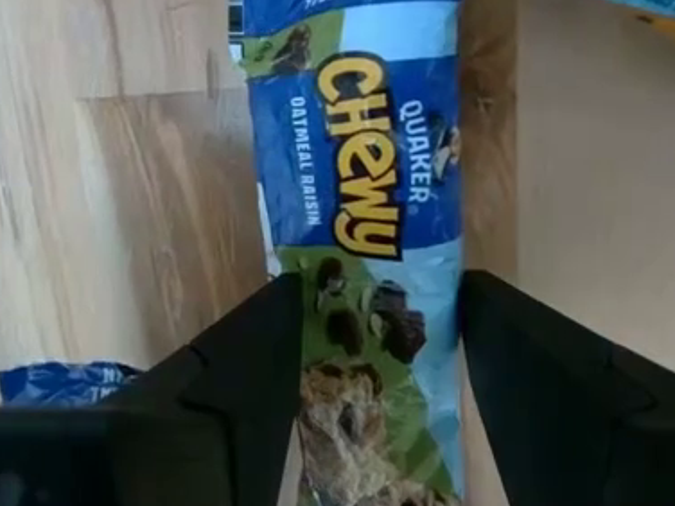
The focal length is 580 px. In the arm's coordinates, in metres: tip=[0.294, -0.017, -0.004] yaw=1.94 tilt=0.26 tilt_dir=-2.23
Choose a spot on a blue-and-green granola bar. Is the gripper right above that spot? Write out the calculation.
Blue-and-green granola bar: pixel (356, 194)
Where the gripper would land: (386, 300)
Gap right in the image: about -0.003 m
Gap up in the image: about 0.022 m
Image right, in the arm's axes = (cos(yaw), sin(yaw)) = (cos(1.94), sin(1.94)) = (-0.361, 0.933)
Image up, in the arm's axes = (-sin(yaw), cos(yaw)) = (-0.933, -0.361)
Move = gap right * image right + gap up * image up = -0.003 * (-0.361, 0.933) + 0.022 * (-0.933, -0.361) = (-0.019, -0.011) m
Target = tip + move = (0.294, -0.017) + (-0.019, -0.011) = (0.275, -0.028) m
Length of the move = sqrt((-0.019)^2 + (-0.011)^2) = 0.022 m
Lined up (within 0.02 m)? 0.022 >= 0.02, so no
